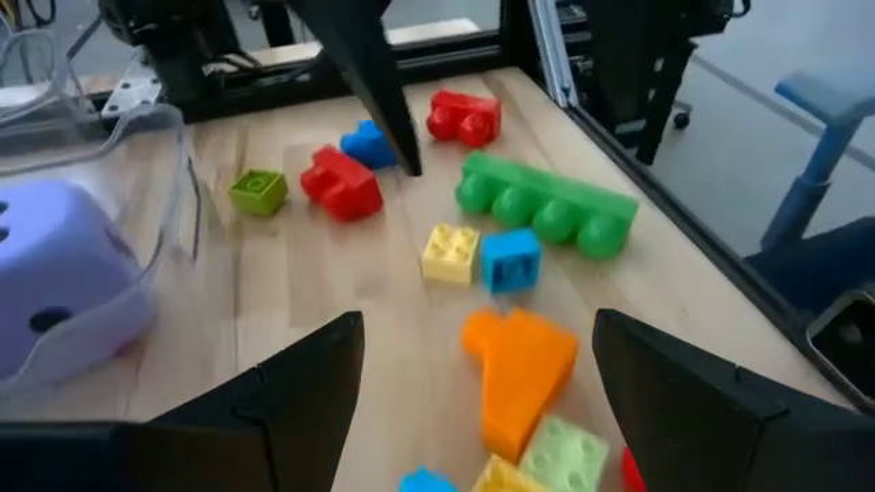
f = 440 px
(1) Does the left half of the photo contain more or less of the purple die at 77,308 than the right half?
Solution: More.
(2) Would the horizontal pixel coordinate of the centre be larger than that of the green block at 576,212?
Solution: No.
(3) Turn the picture a full 360 degrees. Is the green block at 576,212 now to the right or left of the purple die at 77,308?
Solution: Right.
(4) If the image were flipped left-to-right, on which side of the orange plastic block at 524,349 would the small red block at 338,183 be, right or left?
Solution: Right.
(5) If you packed items into a bag while scanning the picture left to right, would the small red block at 338,183 go in after the orange plastic block at 524,349?
Solution: No.
